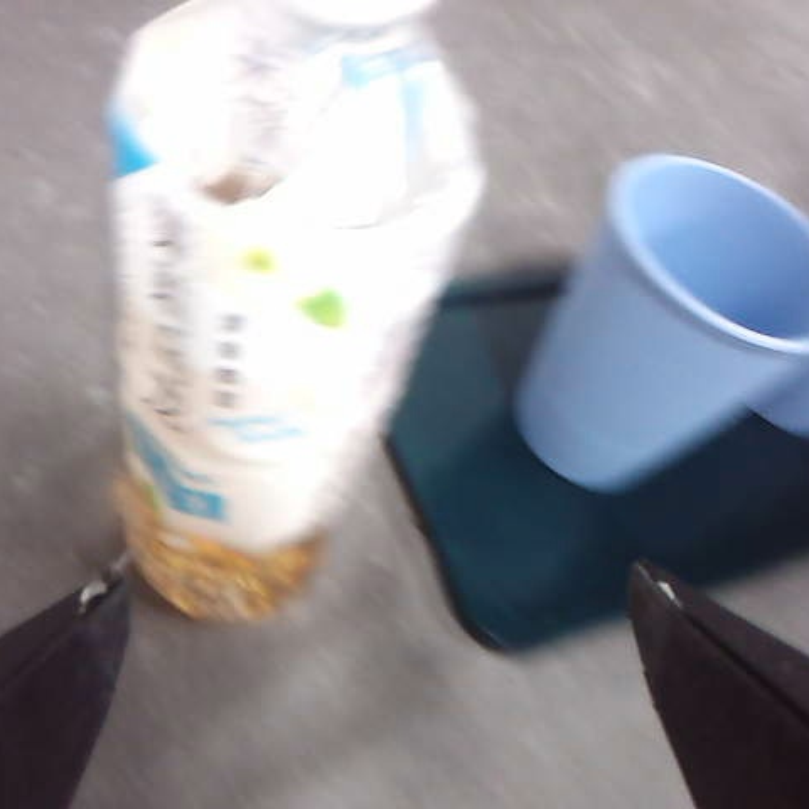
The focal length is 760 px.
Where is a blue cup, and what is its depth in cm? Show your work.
Position in the image: (617, 391)
Endpoints: (569, 287), (778, 385)
Size in the image = √((778 - 569)² + (385 - 287)²) = 231 px
Actual size ≈ 7.4 cm
Depth = focal length × actual size / size in the image = 760 × 7.4 / 231 = 24.3 cm
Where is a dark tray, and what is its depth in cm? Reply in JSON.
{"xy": [535, 551], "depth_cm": 29.0}
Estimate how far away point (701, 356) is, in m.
0.232
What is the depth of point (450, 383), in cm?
32.7
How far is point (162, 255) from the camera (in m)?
0.130
